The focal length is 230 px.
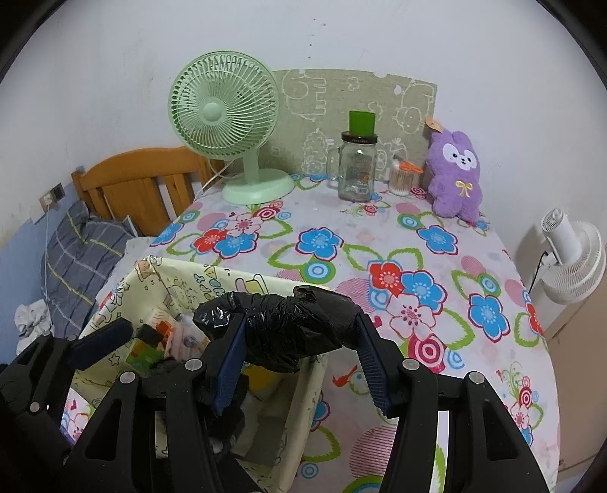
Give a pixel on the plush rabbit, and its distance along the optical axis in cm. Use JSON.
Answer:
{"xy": [455, 174], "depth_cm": 39.4}

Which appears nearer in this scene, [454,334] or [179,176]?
[454,334]

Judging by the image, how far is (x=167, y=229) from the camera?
0.43 metres

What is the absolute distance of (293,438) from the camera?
0.10 m

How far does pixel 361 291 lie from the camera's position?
29.8cm

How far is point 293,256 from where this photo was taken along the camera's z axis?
35.4 cm

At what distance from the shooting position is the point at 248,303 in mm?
121

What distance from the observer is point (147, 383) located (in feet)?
0.21

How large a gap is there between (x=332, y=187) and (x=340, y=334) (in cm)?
48.4

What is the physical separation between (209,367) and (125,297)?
174 millimetres

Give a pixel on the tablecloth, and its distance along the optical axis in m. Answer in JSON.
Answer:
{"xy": [379, 242], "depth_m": 0.374}

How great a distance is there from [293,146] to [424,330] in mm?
528

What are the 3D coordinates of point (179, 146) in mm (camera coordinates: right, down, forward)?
(-373, -346, 586)

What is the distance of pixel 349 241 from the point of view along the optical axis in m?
0.38

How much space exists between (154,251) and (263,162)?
1.264 ft

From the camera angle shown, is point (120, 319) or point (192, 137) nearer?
point (120, 319)

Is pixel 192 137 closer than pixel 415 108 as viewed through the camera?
Yes

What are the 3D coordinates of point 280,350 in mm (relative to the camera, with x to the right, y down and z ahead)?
(-11, 46, 112)

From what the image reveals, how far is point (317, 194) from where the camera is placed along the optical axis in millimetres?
508
